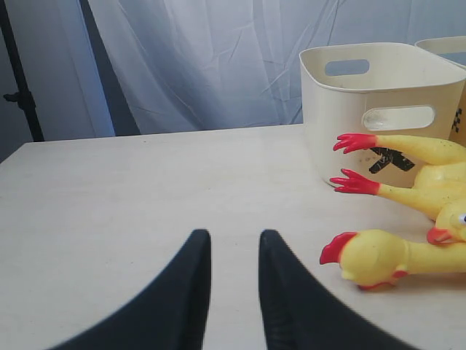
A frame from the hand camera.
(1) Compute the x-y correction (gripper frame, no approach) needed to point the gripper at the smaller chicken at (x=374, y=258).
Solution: The gripper should go 0.120 m right and 0.116 m down.
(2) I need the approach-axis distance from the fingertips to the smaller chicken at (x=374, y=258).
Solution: 0.159 m along the approach axis.
